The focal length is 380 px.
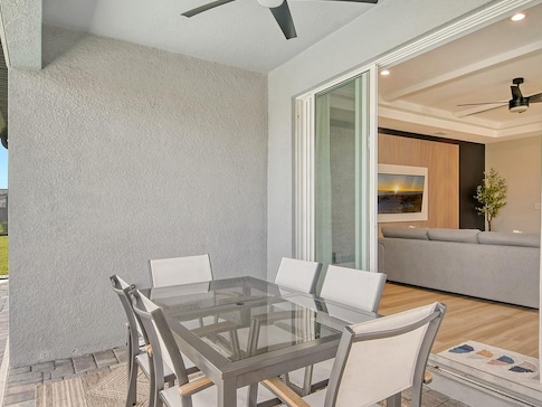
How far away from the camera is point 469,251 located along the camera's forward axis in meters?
4.65

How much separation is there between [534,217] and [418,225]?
2696 mm

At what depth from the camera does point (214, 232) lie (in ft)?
13.4

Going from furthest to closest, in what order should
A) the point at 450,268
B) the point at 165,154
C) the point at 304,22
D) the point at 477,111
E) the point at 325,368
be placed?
the point at 477,111, the point at 450,268, the point at 165,154, the point at 304,22, the point at 325,368

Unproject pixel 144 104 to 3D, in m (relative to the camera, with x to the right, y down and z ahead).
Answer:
(-1.18, -0.93, 3.78)

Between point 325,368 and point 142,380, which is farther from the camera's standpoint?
point 142,380

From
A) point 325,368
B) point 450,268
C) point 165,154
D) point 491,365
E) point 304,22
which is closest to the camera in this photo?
point 325,368

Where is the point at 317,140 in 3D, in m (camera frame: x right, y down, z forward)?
(0.47, -0.63, 3.82)

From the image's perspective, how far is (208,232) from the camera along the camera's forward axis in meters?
4.06

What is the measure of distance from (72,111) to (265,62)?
189 centimetres

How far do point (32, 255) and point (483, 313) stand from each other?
173 inches

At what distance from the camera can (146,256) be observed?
3760mm

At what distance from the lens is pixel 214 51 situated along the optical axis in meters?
3.87

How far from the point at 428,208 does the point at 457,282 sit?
279 cm

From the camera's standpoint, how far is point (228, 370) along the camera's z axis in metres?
1.28

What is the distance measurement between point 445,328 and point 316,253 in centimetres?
143

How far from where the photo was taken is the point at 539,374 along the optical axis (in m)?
2.11

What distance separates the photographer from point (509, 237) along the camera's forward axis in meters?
4.31

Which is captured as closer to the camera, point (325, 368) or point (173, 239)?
point (325, 368)

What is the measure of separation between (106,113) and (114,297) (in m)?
1.67

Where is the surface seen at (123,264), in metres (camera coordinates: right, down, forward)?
(-1.35, 0.57, 3.66)

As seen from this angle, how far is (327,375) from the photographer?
194 cm
